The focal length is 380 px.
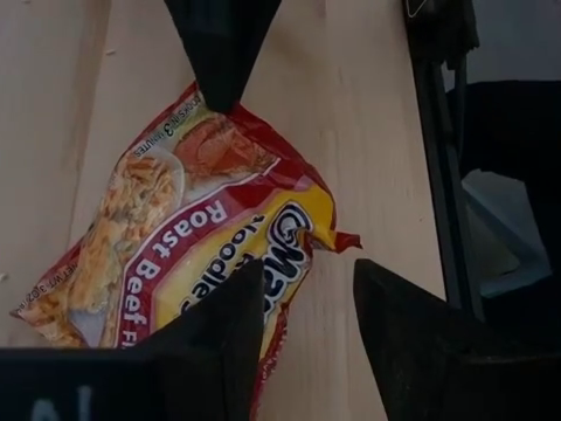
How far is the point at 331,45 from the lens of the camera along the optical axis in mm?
246

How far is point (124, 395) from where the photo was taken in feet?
0.11

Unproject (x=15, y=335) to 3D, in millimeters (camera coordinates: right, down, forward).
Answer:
(-117, 55, 165)

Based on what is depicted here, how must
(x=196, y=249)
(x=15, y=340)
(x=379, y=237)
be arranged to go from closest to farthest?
(x=196, y=249), (x=15, y=340), (x=379, y=237)

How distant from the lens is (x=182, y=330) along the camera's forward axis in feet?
0.21

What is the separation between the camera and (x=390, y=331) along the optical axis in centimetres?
8.0

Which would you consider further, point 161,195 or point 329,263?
point 329,263

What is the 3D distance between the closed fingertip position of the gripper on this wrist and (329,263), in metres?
0.09

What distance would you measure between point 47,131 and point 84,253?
0.08 metres

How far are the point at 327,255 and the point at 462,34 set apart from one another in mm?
154

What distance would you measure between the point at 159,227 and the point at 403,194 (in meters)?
0.14

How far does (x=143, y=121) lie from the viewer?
20.8cm

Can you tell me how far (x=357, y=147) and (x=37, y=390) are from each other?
0.679 feet

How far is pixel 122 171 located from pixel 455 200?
17.9 cm

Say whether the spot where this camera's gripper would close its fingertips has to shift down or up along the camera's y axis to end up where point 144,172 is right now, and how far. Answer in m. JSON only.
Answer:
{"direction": "up", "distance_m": 0.036}

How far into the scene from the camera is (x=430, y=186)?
0.22 meters

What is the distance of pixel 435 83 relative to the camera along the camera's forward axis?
244 mm

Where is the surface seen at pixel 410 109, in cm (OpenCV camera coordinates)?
(8.2, -6.4, 23.8)

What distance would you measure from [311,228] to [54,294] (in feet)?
0.37

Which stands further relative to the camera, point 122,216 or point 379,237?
point 379,237

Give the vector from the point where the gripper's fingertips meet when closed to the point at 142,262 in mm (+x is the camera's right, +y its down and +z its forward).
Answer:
(-63, 0, 35)

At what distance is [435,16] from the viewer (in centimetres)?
24.0

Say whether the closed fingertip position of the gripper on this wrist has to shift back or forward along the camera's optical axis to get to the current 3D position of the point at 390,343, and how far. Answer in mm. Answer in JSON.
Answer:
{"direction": "back", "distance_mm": 29}

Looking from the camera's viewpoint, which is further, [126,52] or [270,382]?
[126,52]

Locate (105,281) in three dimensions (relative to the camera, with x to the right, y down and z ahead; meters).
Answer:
(-0.068, 0.028, 0.147)

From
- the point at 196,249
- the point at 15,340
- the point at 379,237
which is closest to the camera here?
the point at 196,249

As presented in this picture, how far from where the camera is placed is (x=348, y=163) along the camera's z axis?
0.717ft
